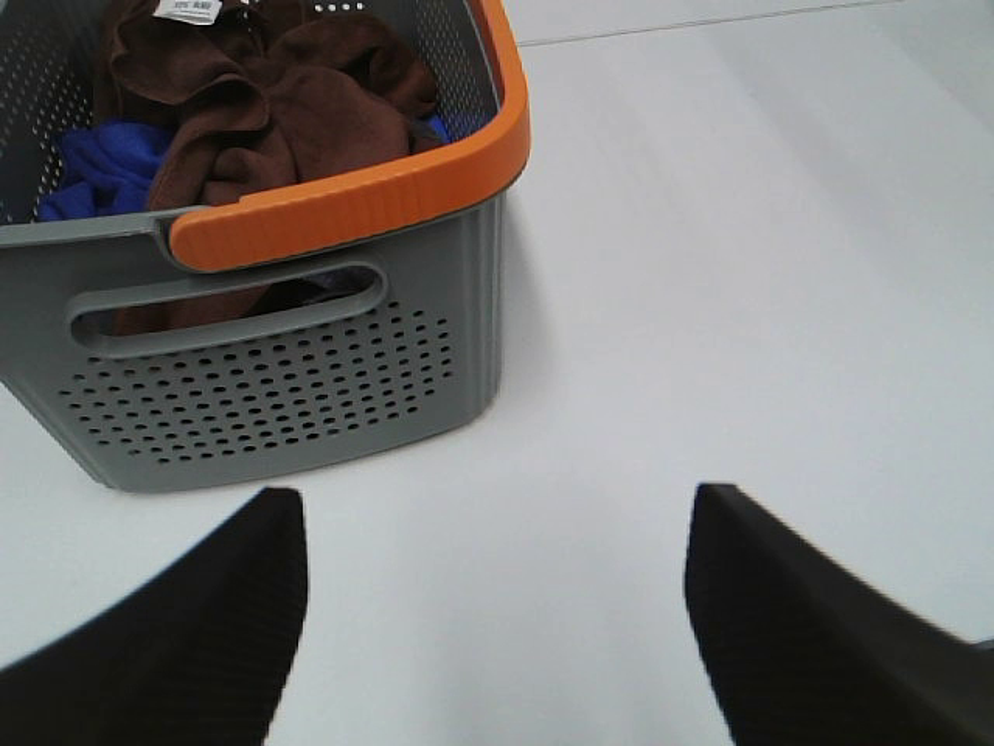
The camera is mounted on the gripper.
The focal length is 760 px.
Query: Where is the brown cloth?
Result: The brown cloth is in the grey basket, next to some blue cloth.
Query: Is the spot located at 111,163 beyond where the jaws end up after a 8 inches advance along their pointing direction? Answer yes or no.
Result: Yes
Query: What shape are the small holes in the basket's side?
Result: Small and round or oval
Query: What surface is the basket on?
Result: A smooth white tabletop
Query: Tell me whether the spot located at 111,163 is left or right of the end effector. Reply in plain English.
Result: Aligning the TCP with the spot located at 111,163 requires a shift to the left.
